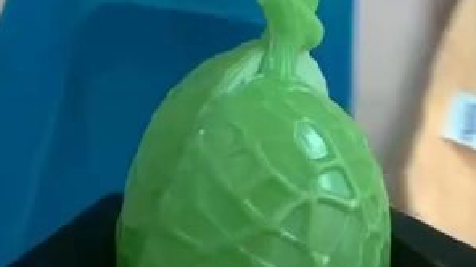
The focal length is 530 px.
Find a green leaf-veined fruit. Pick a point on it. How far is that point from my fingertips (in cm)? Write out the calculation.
Where the fingertips would meet: at (251, 216), depth ≈ 10.9 cm
Green leaf-veined fruit: at (254, 232), depth ≈ 7.1 cm
Ahead = object depth − fingertip depth = 7.1 − 10.9 = -3.8 cm
Right of the fingertips ≈ -0.3 cm
Down from the fingertips ≈ -0.4 cm
Straight-line distance = √(ahead² + right² + down²) = √((-3.8)² + (-0.3)² + (-0.4)²) = 3.8 cm
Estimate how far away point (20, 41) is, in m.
0.197
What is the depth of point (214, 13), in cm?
26.4
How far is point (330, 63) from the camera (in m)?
0.198
